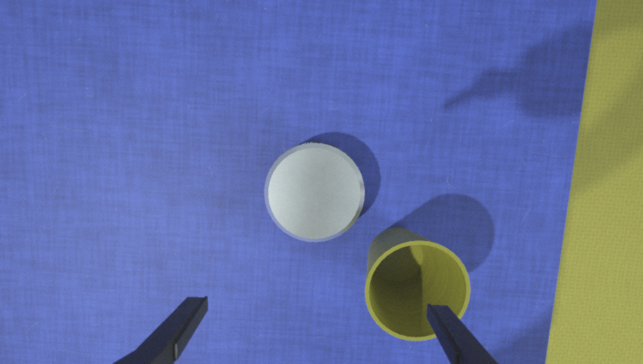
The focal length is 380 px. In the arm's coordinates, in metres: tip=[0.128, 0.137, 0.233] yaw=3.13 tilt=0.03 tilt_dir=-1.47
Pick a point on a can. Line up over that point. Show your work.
Can: at (314, 192)
Where the gripper would land: (321, 194)
Gap right in the image ≈ -0.006 m
Gap up in the image ≈ 0.002 m
Image right, in the arm's axes = (cos(yaw), sin(yaw)) = (cos(3.13), sin(3.13)) = (-1.000, 0.012)
Image up, in the arm's axes = (-sin(yaw), cos(yaw)) = (-0.012, -1.000)
Move = gap right × image right + gap up × image up = -0.006 × (-1.000, 0.012) + 0.002 × (-0.012, -1.000) = (0.006, -0.002) m
Goal = tip + move = (0.128, 0.137) + (0.006, -0.002) = (0.134, 0.135) m
Distance to move = √(0.006² + (-0.002)²) = 0.006 m
Already lined up (within 0.02 m)? 0.006 < 0.02, so yes
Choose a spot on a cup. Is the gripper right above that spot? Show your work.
Cup: at (412, 283)
Where the gripper would land: (321, 194)
Gap right in the image ≈ 0.086 m
Gap up in the image ≈ -0.083 m
Image right, in the arm's axes = (cos(yaw), sin(yaw)) = (cos(3.13), sin(3.13)) = (-1.000, 0.012)
Image up, in the arm's axes = (-sin(yaw), cos(yaw)) = (-0.012, -1.000)
Move = gap right × image right + gap up × image up = 0.086 × (-1.000, 0.012) + (-0.083) × (-0.012, -1.000) = (-0.085, 0.084) m
Goal = tip + move = (0.128, 0.137) + (-0.085, 0.084) = (0.043, 0.221) m
Distance to move = √((-0.085)² + 0.084²) = 0.120 m
Lined up (within 0.02 m)? 0.120 ≥ 0.02, so no
